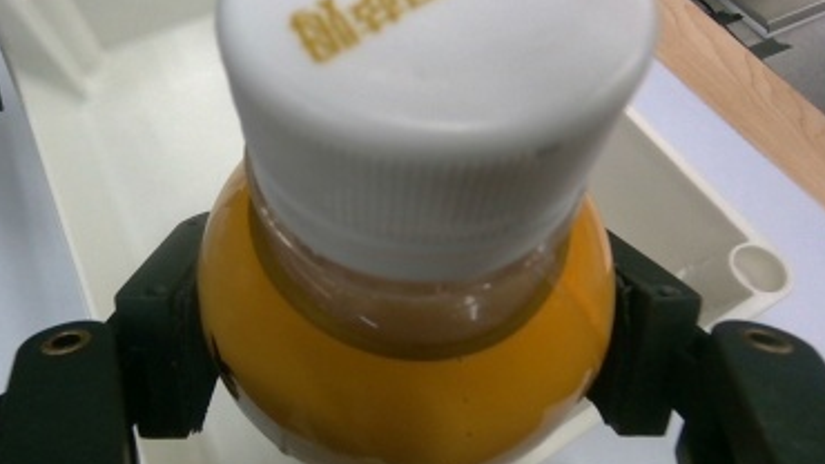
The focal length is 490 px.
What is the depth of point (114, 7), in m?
0.266
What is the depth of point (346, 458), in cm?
6.8
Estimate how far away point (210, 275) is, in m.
0.074
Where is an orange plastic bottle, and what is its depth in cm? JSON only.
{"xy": [406, 279], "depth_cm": 5.7}
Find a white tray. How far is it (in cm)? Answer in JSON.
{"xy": [108, 36], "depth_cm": 27.6}
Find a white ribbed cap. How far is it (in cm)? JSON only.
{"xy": [435, 76], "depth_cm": 4.1}
